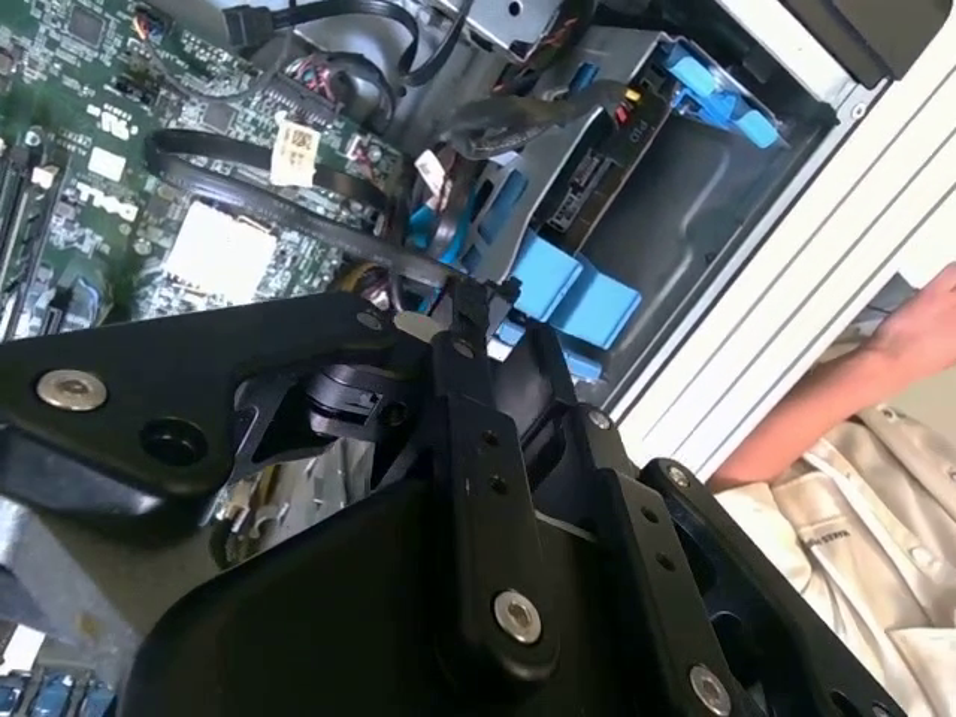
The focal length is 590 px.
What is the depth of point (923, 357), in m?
0.646
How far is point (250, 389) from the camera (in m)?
0.086
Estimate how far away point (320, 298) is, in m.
0.109
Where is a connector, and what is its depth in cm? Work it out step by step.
Location: (250, 26)
Edges: (227, 29), (273, 23)
Apparent size = √((273 − 227)² + (29 − 23)²) = 46 px
Real size ≈ 1.9 cm
Distance from the camera = focal length × real size ÷ apparent size = 590 × 1.9 ÷ 46 = 24.4 cm
